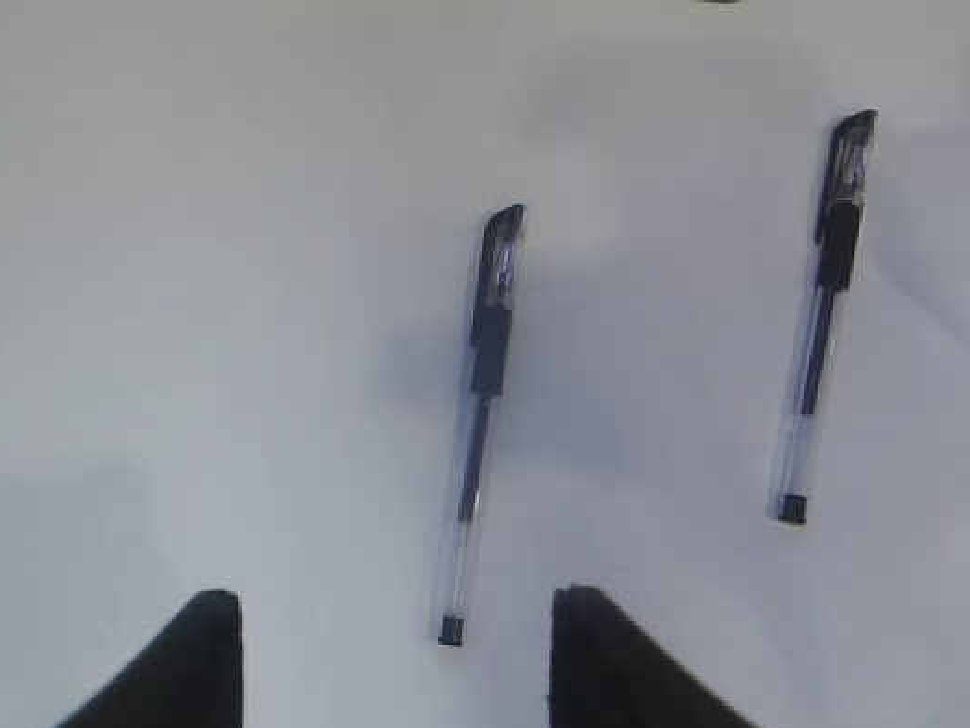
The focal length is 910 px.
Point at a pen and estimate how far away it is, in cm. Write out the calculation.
Pixel: (492, 318)
Edges: (445, 643), (507, 208)
Apparent size = sqrt((507 - 445)**2 + (643 - 208)**2) = 439 px
Physical size ~ 15.0 cm
Depth = focal length * physical size / apparent size = 910 * 15.0 / 439 = 31.1 cm
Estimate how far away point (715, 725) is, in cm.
8.4
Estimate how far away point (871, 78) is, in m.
0.34
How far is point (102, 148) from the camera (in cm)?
32.6
